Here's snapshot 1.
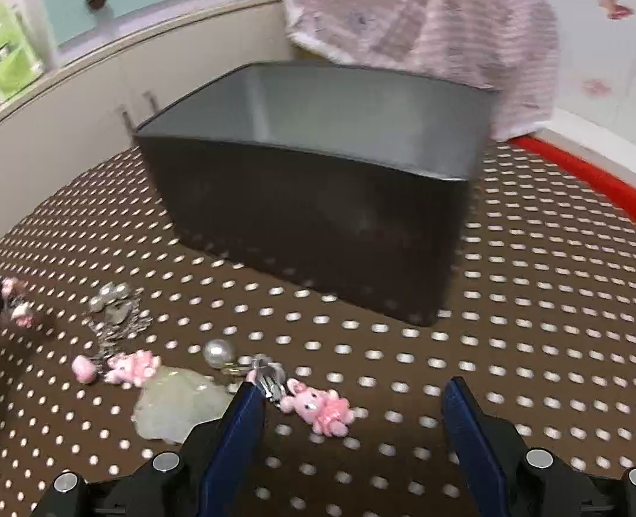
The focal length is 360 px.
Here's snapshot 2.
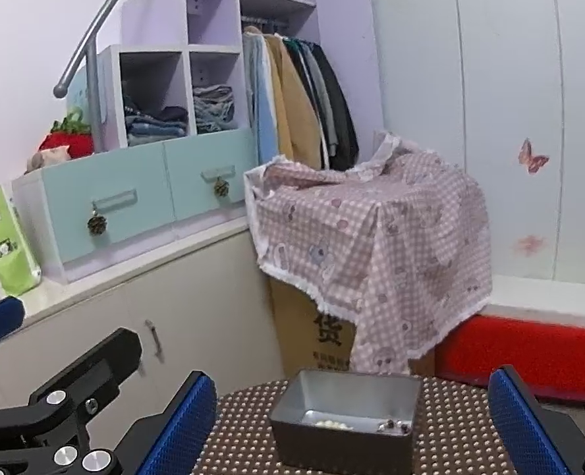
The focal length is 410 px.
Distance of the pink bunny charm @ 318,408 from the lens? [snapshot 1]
115 mm

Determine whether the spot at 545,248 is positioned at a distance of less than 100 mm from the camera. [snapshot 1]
nope

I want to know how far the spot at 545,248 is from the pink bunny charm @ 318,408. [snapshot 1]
138 mm

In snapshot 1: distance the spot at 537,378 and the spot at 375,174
98 mm

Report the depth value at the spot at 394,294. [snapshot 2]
1000 mm

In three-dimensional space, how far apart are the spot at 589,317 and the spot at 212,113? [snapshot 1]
215 mm

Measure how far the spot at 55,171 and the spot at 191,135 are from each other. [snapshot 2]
453 mm

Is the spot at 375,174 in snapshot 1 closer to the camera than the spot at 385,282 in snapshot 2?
yep

